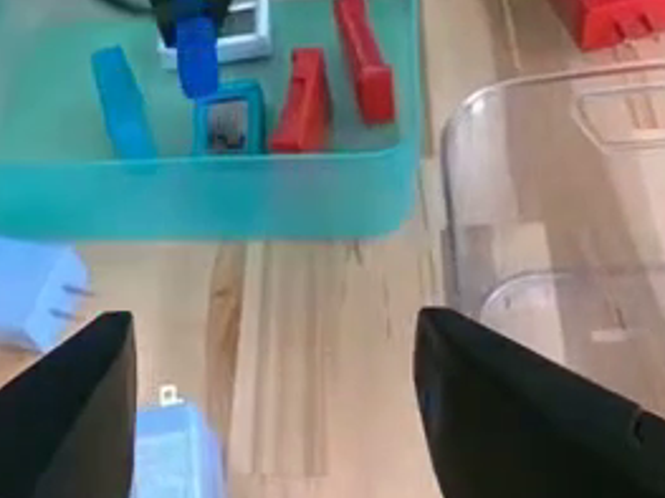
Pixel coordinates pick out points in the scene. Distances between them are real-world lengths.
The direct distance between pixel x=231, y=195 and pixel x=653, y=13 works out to 226 millimeters.
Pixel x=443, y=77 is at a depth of 430 millimeters.
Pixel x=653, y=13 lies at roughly 415 millimeters from the camera.
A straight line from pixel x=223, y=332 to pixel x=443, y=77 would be 177 millimeters long.
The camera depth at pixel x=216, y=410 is 342 millimeters.
